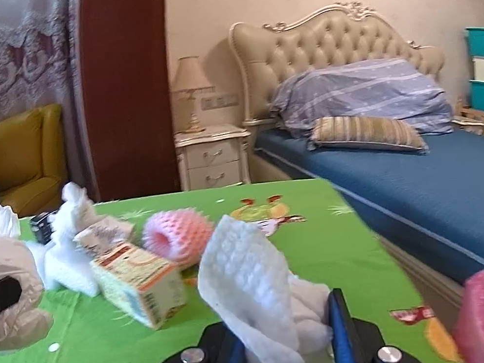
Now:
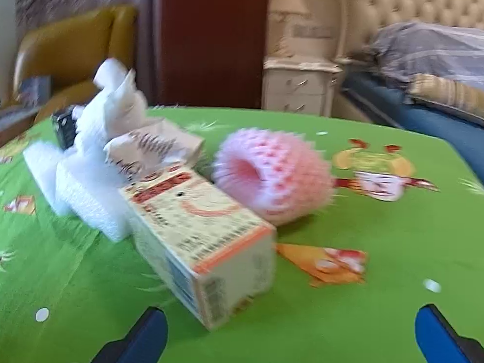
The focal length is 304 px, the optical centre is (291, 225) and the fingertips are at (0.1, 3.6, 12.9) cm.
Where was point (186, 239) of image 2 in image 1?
[132, 278]
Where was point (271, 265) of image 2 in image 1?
[181, 287]
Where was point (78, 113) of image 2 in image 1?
[52, 218]
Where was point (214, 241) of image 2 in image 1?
[147, 275]
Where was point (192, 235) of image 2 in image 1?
[135, 275]
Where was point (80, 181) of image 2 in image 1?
[63, 262]
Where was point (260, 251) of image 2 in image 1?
[172, 278]
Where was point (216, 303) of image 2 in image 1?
[154, 309]
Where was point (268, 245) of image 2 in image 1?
[176, 274]
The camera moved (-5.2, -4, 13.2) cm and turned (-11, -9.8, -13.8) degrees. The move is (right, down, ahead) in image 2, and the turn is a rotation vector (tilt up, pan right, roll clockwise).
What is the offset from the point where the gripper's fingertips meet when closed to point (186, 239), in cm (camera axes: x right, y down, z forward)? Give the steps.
Match in image 1: (132, 278)
Lens distortion: large, but it has little effect on this depth
Corrected for the turn = (132, 278) rotated by (11, 9.8, 13.8) degrees = (193, 187)
Shift in y = 187 − 239 = -52 px
Pixels from centre = 187 − 225 = -38 px
Depth = (focal length × move down − pixels from centre × move ahead) / shift = (304 × (-4) − (-38) × 13.2) / (-52) = (-1216 − (-501.6)) / (-52) = -714.4 / (-52) = 13.7 cm
Right of the camera ≈ -5.0 cm
Down from the camera ≈ 0.7 cm
Offset = (right, down, depth) − fingertips = (-5.0, 0.7, 13.7) − (0.1, 3.6, 12.9) = (-5.1, -2.9, 0.8) cm
Would the fingertips close on that exact spot? no
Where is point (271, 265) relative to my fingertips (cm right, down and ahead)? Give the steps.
Match in image 1: (181, 287)
Lens distortion: small
Corrected for the turn = (181, 287) rotated by (11, 9.8, 13.8) degrees = (234, 207)
Shift in y = 207 − 265 = -58 px
Pixels from centre = 207 − 225 = -18 px
Depth = (focal length × move down − pixels from centre × move ahead) / shift = (304 × (-4) − (-18) × 13.2) / (-58) = (-1216 − (-237.6)) / (-58) = -978.4 / (-58) = 16.9 cm
Right of the camera = (x − centre x) × depth / focal length = (271 − 291) × 16.9 / 304 = -1.1 cm
Down from the camera = (y − centre y) × depth / focal length = (265 − 225) × 16.9 / 304 = 2.2 cm
Offset = (right, down, depth) − fingertips = (-1.1, 2.2, 16.9) − (0.1, 3.6, 12.9) = (-1.2, -1.4, 4.0) cm
Would the fingertips close on that exact spot? no
